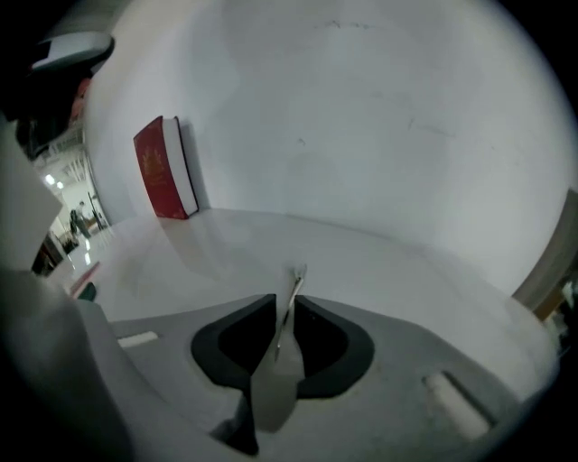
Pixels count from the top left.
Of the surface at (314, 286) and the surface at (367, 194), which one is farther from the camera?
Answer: The surface at (367, 194).
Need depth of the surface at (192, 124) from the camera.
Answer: 20.2 centimeters.
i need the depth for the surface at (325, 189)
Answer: 20.5 centimeters.
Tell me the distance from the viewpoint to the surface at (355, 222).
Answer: 21.7 centimeters.
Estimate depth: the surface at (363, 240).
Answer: 18.9 centimeters.
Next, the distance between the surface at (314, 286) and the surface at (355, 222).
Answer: 14.2 centimeters.
